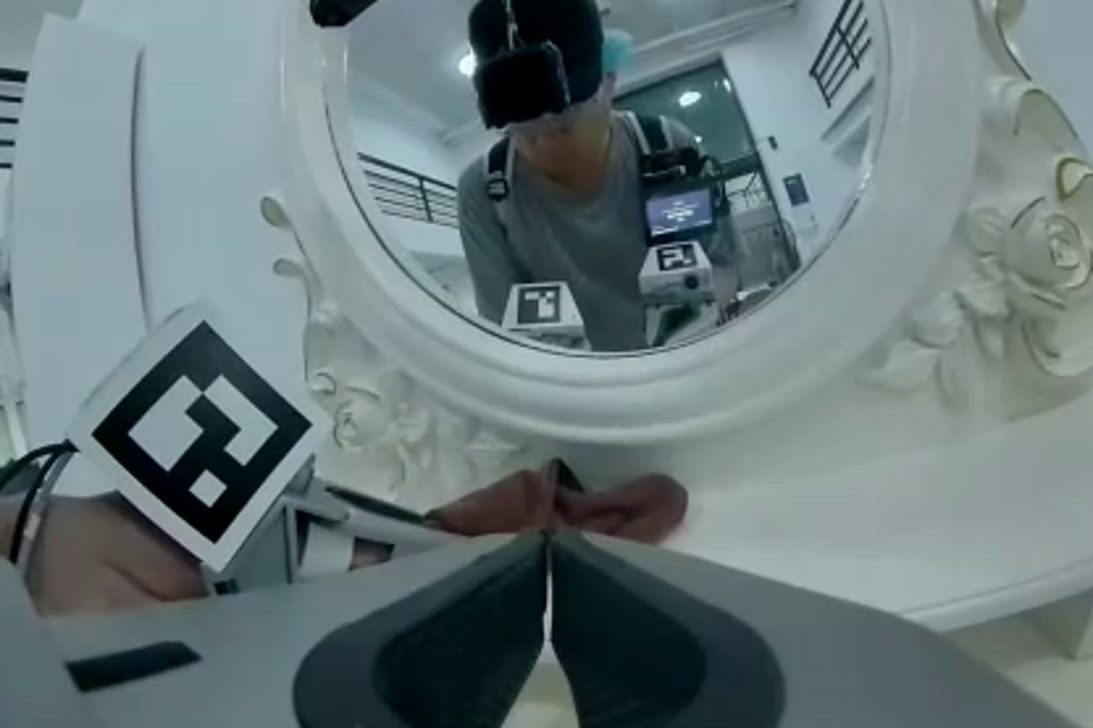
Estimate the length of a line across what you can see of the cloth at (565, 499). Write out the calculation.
True size ≈ 12.9 cm
Endpoints: (469, 496), (687, 505)
Apparent size = √((687 - 469)² + (505 - 496)²) = 218 px
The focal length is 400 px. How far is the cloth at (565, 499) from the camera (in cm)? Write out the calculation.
Depth = focal length × true size / apparent size = 400 × 12.9 / 218 = 23.7 cm
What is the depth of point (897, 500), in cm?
16.3
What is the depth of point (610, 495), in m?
0.226
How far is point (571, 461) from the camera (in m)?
0.263
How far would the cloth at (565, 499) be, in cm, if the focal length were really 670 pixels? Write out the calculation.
Depth = focal length × true size / apparent size = 670 × 12.9 / 218 = 39.6 cm
